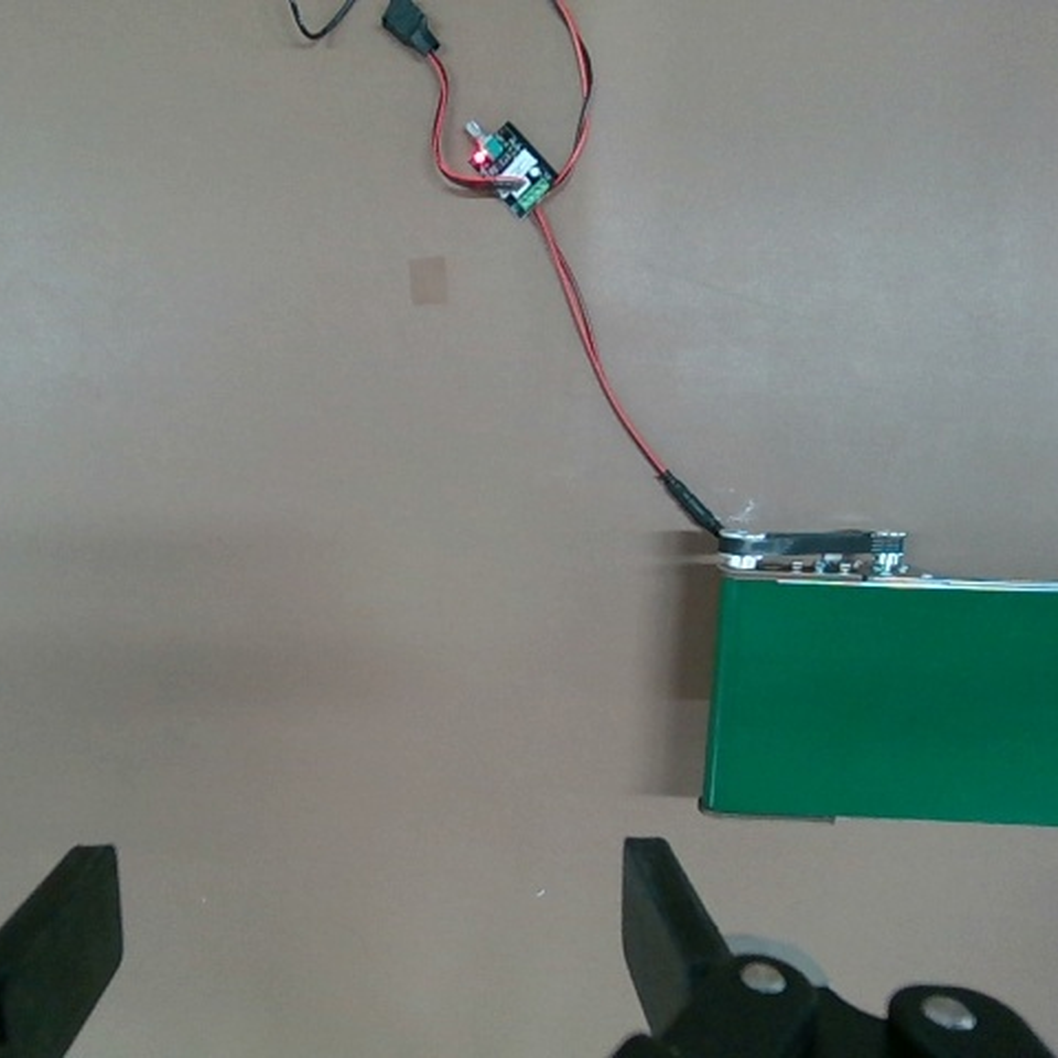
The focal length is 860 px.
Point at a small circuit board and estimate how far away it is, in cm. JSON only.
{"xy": [503, 153], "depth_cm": 53.8}
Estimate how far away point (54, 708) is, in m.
0.613
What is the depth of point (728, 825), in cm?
60.3
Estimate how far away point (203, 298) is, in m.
0.566
